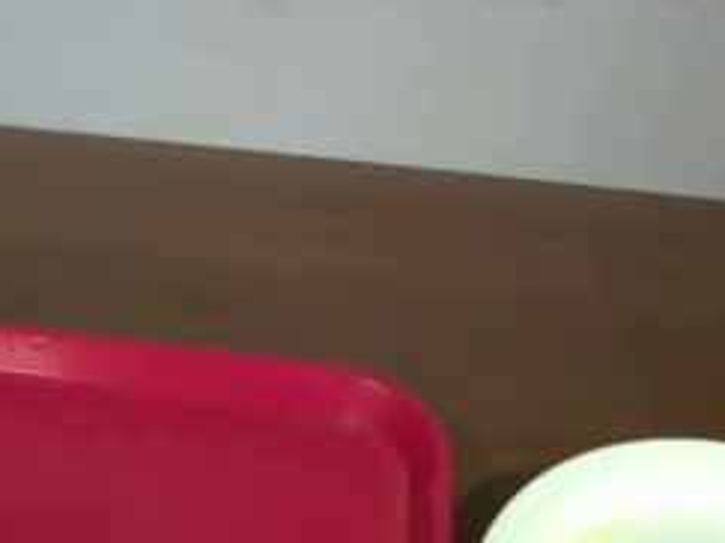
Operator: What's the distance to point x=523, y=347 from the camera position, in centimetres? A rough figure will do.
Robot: Approximately 46 cm.
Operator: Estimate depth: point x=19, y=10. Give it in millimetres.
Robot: I'd estimate 590 mm.
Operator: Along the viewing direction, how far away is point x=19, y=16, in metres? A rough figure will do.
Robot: Maybe 0.59 m.
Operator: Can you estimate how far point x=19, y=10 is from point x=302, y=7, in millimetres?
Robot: About 177 mm apart.
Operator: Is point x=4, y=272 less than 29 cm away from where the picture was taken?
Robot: No
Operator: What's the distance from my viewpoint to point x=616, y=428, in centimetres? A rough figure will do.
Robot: Maybe 41 cm.
